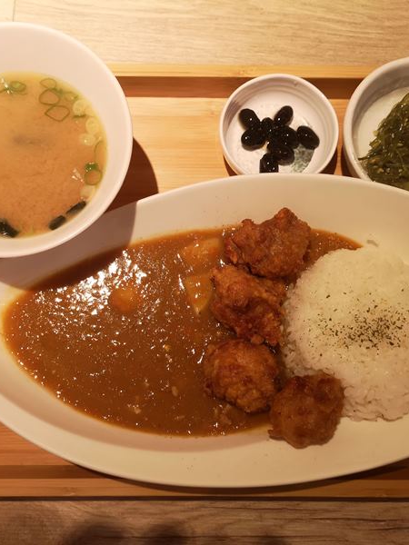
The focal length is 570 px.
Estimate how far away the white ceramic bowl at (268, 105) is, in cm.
38.0
